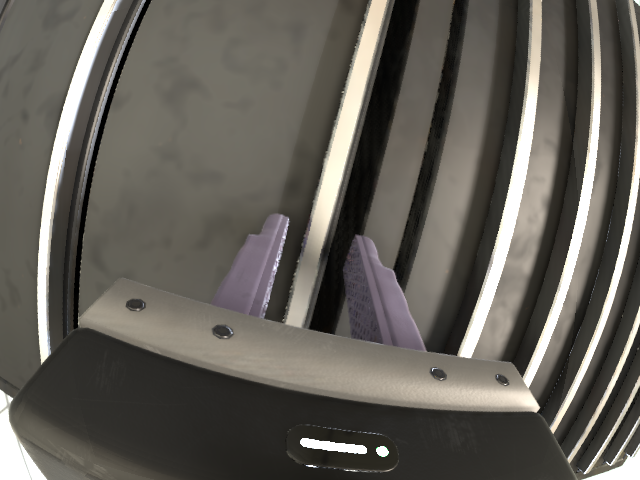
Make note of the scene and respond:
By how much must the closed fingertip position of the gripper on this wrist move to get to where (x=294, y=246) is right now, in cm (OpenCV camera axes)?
(-1.4, 0.1, 1.6)

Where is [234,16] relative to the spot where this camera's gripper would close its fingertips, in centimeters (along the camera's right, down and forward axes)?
(-5.5, -15.1, -0.6)

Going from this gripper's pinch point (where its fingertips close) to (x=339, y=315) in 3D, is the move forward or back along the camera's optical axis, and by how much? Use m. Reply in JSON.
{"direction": "forward", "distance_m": 0.036}

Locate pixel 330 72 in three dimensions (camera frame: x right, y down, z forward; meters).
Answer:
(0.007, -0.105, 0.189)

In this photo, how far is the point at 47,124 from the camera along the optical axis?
0.178m

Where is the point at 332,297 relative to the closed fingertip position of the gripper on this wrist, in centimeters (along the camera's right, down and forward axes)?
(1.2, 4.3, 7.3)

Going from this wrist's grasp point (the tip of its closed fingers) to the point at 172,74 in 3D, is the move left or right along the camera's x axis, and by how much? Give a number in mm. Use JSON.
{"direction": "left", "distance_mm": 95}

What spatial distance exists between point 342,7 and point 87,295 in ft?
0.885

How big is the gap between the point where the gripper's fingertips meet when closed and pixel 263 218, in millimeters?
38

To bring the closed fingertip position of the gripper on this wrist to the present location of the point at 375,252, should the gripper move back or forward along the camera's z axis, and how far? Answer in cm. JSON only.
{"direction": "back", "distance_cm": 2.0}

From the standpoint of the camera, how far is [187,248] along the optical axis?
0.198 m

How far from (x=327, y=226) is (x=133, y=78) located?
0.166 meters

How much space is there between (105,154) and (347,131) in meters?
0.161

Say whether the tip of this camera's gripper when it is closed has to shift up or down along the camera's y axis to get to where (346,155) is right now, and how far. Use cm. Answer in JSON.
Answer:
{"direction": "up", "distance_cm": 4.9}

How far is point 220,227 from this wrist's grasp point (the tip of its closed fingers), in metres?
0.062

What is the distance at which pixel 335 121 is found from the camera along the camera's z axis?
0.576 feet

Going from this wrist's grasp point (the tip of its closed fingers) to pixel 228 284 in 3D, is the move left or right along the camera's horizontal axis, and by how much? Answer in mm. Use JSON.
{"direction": "left", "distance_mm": 27}

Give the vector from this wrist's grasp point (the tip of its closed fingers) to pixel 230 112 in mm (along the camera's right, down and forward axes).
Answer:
(-54, -82, 3)

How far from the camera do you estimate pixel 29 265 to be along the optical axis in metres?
0.191

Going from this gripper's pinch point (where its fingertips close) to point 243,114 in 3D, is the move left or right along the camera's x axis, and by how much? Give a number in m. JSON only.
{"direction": "left", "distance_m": 0.045}
